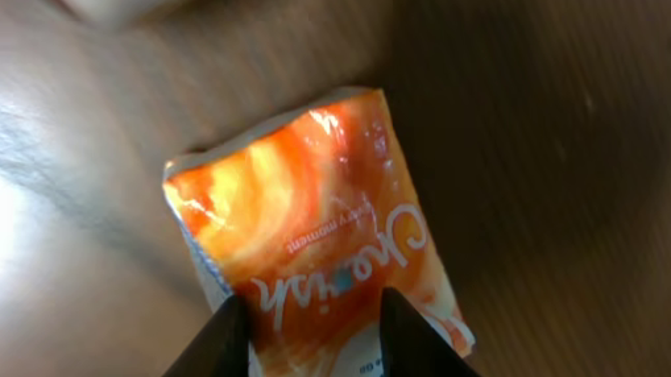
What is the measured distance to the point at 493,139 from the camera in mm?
131

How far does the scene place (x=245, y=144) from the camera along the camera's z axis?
0.09 metres

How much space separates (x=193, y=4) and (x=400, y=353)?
8.9cm

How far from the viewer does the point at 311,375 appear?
3.47 inches

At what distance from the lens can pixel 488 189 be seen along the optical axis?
0.13 m

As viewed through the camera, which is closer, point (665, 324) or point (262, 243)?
point (262, 243)

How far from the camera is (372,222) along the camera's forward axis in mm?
90

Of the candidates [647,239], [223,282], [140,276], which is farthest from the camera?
[647,239]

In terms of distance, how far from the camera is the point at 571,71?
13.5cm

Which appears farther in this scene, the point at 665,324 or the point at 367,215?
the point at 665,324

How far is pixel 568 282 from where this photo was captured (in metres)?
0.15

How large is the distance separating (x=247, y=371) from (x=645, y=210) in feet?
0.47

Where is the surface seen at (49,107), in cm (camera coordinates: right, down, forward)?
(-6.7, -1.9, 9.4)

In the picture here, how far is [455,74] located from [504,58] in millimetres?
16

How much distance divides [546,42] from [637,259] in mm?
86

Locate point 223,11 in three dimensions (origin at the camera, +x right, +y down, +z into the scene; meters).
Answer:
(-0.028, -0.044, 0.101)

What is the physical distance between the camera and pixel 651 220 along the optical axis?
0.515 ft

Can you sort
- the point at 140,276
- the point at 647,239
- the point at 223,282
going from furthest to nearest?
the point at 647,239 → the point at 140,276 → the point at 223,282

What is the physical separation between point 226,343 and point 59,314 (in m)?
0.06

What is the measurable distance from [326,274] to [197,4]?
7.0 centimetres

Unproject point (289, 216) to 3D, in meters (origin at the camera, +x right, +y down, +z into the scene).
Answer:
(-0.009, 0.006, 0.085)

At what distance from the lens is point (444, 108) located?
124 mm

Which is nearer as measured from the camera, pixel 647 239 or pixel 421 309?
pixel 421 309
